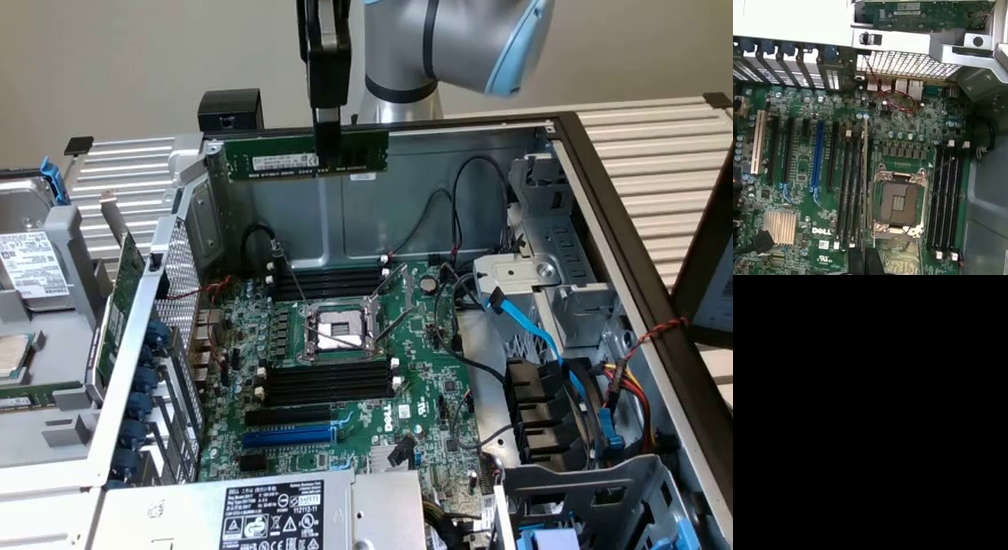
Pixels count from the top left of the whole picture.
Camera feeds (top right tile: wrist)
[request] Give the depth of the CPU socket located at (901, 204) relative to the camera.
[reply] 38.3 cm
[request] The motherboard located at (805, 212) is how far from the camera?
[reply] 37.2 cm
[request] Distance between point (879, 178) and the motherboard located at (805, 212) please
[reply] 11.2 cm
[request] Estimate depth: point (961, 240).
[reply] 38.5 cm
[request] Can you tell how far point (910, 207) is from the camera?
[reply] 38.4 cm
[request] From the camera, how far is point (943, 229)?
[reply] 38.4 cm
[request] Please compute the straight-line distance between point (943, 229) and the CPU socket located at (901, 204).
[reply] 6.7 cm
